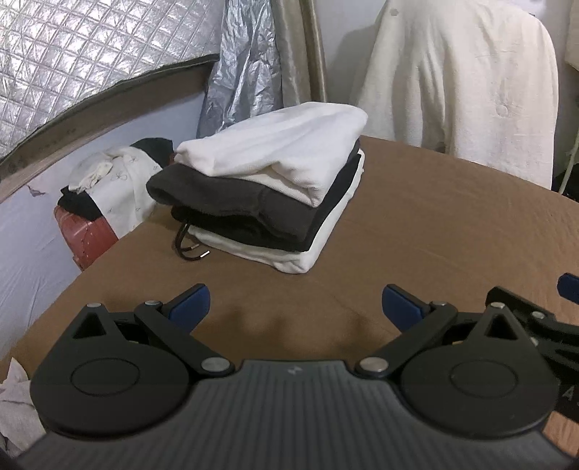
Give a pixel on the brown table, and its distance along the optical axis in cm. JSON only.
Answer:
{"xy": [452, 235], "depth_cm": 49.4}

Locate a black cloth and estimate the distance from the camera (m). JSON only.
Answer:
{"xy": [77, 208], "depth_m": 0.513}

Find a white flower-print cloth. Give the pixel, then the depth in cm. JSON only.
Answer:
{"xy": [122, 184], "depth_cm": 55.9}

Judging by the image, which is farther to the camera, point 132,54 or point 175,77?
point 175,77

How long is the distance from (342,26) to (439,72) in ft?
2.390

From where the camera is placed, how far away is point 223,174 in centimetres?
38.9

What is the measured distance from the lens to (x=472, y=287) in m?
0.392

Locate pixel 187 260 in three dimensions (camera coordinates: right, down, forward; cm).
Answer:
(-20.2, 5.3, 48.3)

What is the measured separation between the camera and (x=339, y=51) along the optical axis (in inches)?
47.21

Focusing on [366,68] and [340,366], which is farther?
[366,68]

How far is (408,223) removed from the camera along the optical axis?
53.2 centimetres

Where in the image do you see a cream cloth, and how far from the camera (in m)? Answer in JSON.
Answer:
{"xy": [467, 83], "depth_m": 0.653}

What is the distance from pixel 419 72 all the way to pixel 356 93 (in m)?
0.332

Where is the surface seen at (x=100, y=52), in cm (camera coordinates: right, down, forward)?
(-52.7, -49.1, 46.1)

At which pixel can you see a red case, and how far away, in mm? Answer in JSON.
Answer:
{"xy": [86, 235], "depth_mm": 498}

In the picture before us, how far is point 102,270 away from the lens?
1.541 ft

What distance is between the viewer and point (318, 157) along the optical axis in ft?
1.231

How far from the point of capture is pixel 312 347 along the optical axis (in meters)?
0.351

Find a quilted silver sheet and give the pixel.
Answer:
(72, 65)

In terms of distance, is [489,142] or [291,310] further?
[489,142]

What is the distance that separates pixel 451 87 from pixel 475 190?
383 mm

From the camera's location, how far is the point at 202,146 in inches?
16.17

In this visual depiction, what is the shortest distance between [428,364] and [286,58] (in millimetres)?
1325
